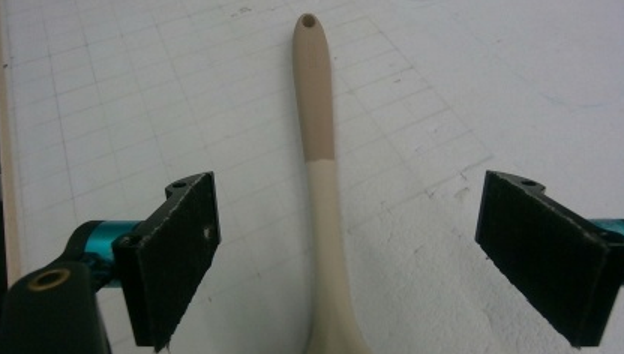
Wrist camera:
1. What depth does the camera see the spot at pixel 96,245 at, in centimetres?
About 7.0 centimetres from the camera.
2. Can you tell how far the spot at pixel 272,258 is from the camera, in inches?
I'd say 6.0 inches.
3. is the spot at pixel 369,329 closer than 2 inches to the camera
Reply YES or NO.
NO
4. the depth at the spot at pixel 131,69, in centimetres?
Maybe 21.2 centimetres.
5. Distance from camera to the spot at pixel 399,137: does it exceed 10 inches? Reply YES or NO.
NO
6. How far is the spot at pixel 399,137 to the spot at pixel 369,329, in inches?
The distance is about 4.1 inches.
